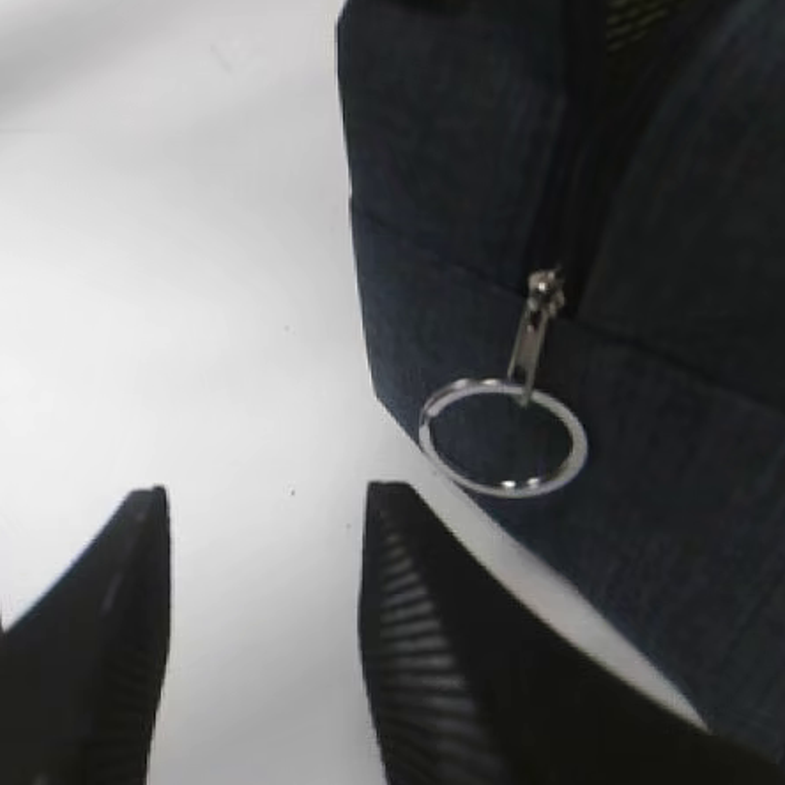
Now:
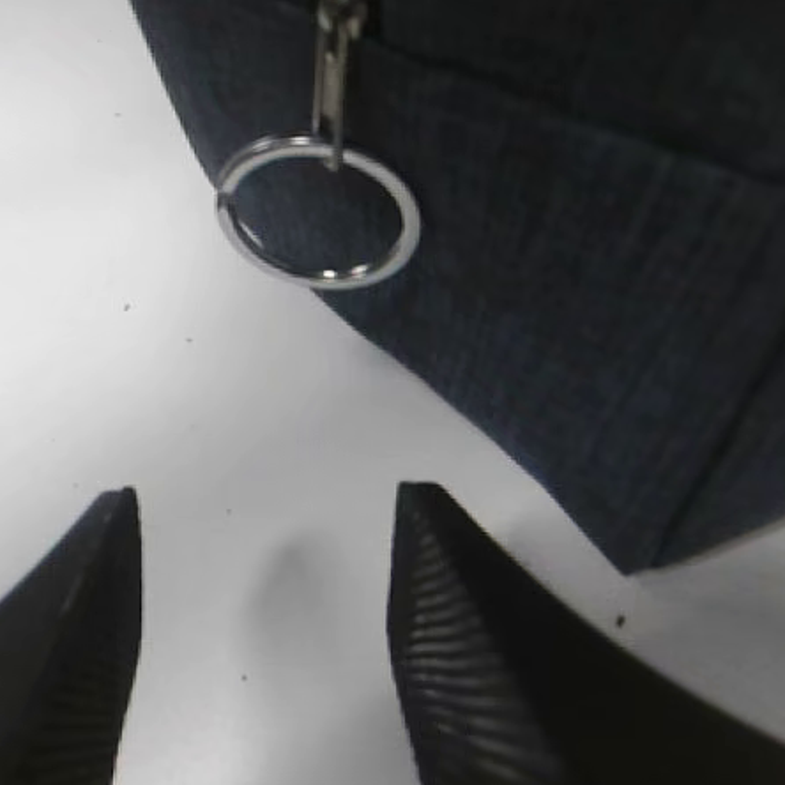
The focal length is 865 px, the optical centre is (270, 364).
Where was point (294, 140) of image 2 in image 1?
[489, 380]
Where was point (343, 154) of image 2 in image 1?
[532, 395]
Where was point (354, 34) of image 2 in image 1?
[552, 314]
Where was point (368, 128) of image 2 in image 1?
[553, 377]
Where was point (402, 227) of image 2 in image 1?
[570, 452]
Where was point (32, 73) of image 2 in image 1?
[220, 294]
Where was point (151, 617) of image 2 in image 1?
[319, 772]
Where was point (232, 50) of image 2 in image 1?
[442, 310]
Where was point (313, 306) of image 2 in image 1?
[468, 507]
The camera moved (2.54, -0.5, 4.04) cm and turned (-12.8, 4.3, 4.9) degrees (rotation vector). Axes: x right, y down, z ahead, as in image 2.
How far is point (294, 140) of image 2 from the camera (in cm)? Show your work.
Match in image 1: (489, 380)
Lens distortion: small
Without the rotation = (489, 380) rotated by (12.8, -4.3, -4.9) degrees = (417, 169)
Disparity in x = 417 − 294 = 123 px
Pixels from centre = 417 − 270 = 147 px
Depth = (focal length × move right − pixels from centre × move ahead) ÷ disparity = (865 × 2.54 − 147 × 4.04) ÷ 123 = (2197.1 − 593.88) ÷ 123 = 1603.22 ÷ 123 = 13.0 cm
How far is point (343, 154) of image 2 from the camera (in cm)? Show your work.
Match in image 1: (532, 395)
Lens distortion: small
Without the rotation = (532, 395) rotated by (12.8, -4.3, -4.9) degrees = (460, 181)
Disparity in x = 460 − 343 = 117 px
Pixels from centre = 460 − 270 = 190 px
Depth = (focal length × move right − pixels from centre × move ahead) ÷ disparity = (865 × 2.54 − 190 × 4.04) ÷ 117 = (2197.1 − 767.6) ÷ 117 = 1429.5 ÷ 117 = 12.2 cm
